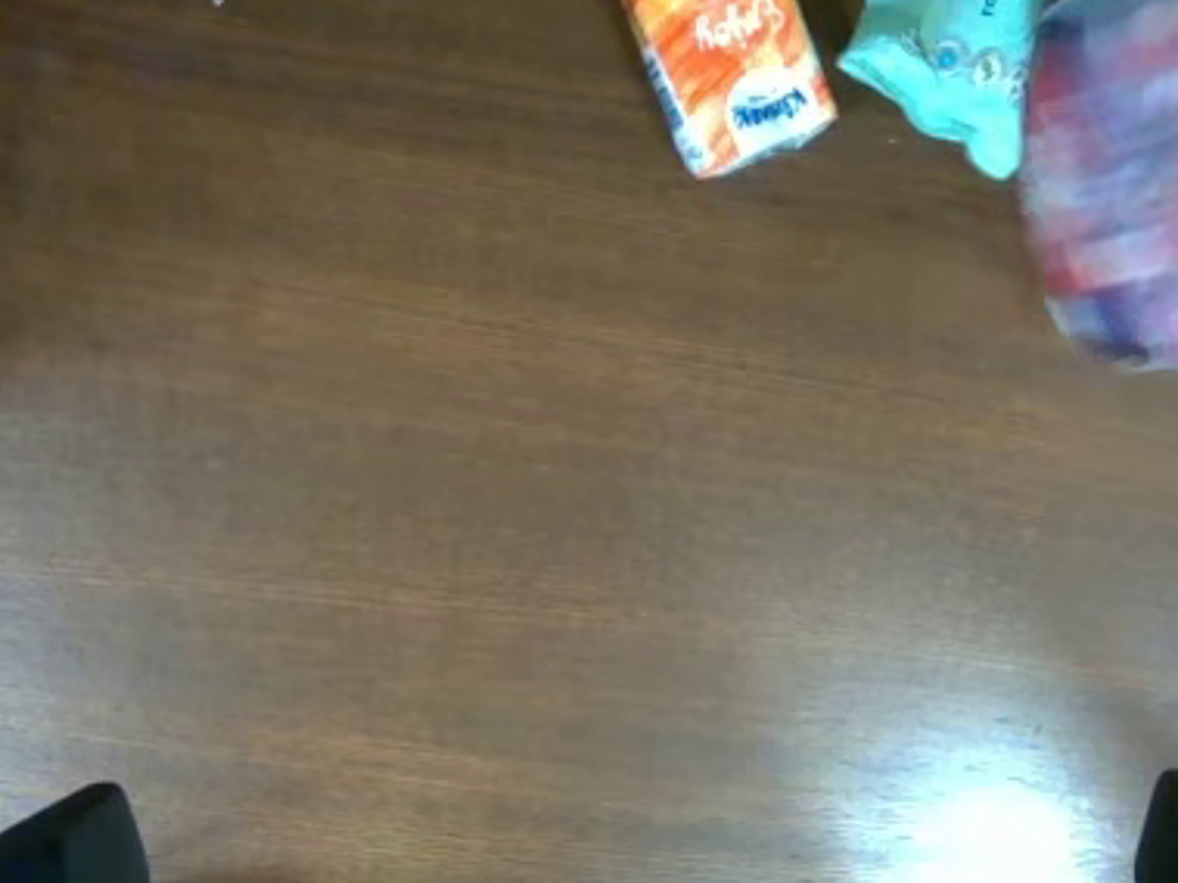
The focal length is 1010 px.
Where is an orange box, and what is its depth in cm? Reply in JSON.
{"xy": [713, 7], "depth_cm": 34.1}
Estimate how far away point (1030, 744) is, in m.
0.426
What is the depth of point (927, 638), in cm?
41.3
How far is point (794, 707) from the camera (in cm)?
40.7
